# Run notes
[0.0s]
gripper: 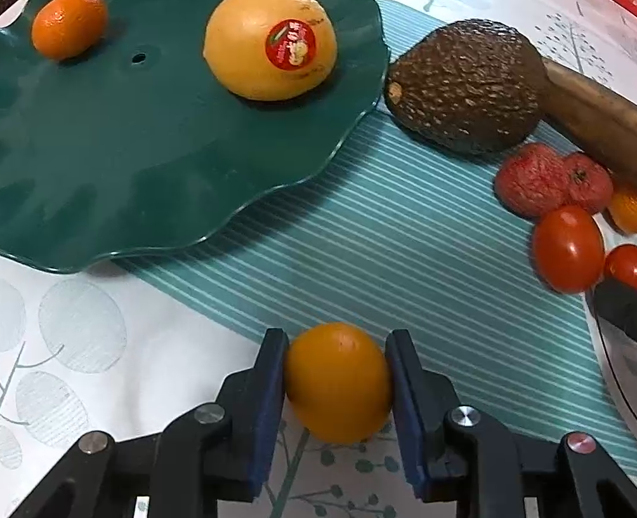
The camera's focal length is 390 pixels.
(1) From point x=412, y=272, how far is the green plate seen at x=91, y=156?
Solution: 14.3 cm
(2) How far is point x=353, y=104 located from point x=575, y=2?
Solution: 36.3 cm
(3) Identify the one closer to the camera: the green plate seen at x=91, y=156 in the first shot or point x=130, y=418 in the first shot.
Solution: point x=130, y=418 in the first shot
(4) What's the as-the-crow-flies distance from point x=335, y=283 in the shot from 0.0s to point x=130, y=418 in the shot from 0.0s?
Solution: 8.9 cm
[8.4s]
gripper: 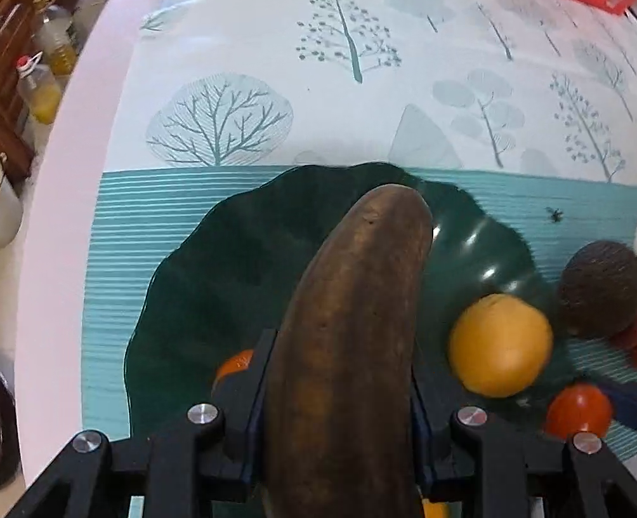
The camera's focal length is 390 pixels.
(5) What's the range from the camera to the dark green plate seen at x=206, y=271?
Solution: 19.2 cm
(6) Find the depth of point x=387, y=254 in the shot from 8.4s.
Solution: 10.4 cm
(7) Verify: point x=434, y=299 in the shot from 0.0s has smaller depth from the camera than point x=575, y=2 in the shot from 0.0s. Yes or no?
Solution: yes
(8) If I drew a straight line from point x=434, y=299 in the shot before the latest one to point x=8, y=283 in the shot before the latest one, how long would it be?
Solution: 17.6 cm
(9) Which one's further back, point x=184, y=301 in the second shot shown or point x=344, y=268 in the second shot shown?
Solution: point x=184, y=301 in the second shot shown
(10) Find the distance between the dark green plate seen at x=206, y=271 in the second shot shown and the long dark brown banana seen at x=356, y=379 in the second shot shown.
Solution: 13.1 cm
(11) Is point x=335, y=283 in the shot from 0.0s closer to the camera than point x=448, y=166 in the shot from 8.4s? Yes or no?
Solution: yes
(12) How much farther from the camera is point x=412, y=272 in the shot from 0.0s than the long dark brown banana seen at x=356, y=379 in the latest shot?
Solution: 6.7 cm
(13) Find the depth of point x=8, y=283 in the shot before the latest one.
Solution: 12.6 cm
